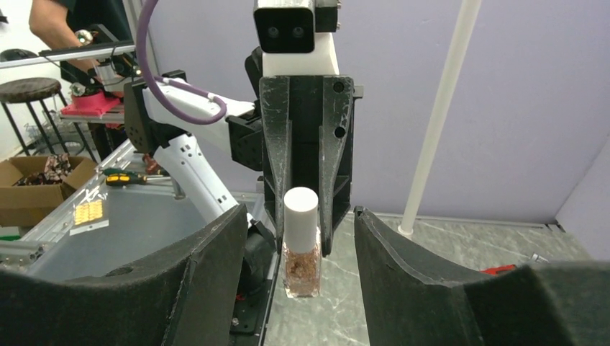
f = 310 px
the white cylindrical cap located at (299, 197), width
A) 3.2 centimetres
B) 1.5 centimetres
B) 1.5 centimetres
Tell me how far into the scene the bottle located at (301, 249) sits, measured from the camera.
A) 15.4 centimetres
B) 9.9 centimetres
A) 15.4 centimetres
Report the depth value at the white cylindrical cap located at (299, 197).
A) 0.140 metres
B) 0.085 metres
A) 0.140 metres
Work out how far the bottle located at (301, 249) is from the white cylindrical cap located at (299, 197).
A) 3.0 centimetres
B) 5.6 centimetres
A) 3.0 centimetres
